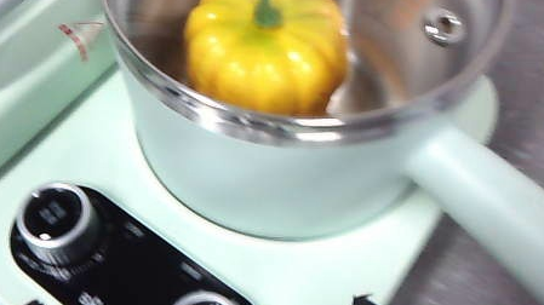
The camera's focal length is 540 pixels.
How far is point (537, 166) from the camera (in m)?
0.332
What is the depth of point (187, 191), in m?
0.256
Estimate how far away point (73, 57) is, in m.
0.281
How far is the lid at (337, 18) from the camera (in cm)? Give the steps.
True span ≈ 15.0 cm
Edges: (110, 18), (509, 18)
Span in pixels = 509 - 110 = 399 px
Depth = focal length × true span / span in pixels = 540 × 15.0 / 399 = 20.3 cm
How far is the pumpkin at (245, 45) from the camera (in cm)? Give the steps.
True span ≈ 7.5 cm
Edges: (185, 45), (345, 45)
Span in pixels = 345 - 185 = 160 px
Depth = focal length × true span / span in pixels = 540 × 7.5 / 160 = 25.3 cm
